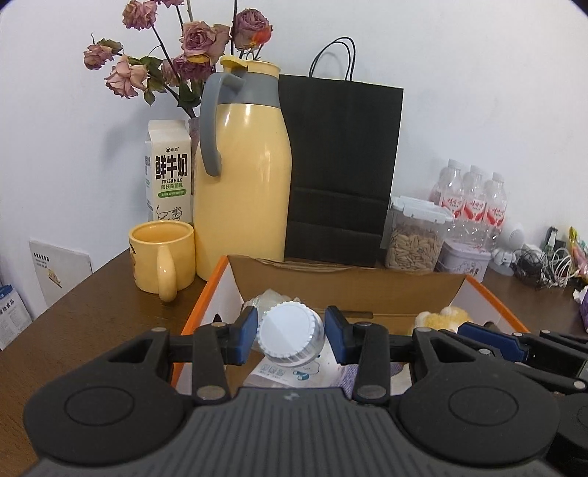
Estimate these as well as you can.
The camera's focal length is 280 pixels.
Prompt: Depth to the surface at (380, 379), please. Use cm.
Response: 6.5

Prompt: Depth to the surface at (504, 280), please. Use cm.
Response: 48.7

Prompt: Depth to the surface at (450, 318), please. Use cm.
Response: 25.0

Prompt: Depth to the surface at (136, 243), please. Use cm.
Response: 31.1

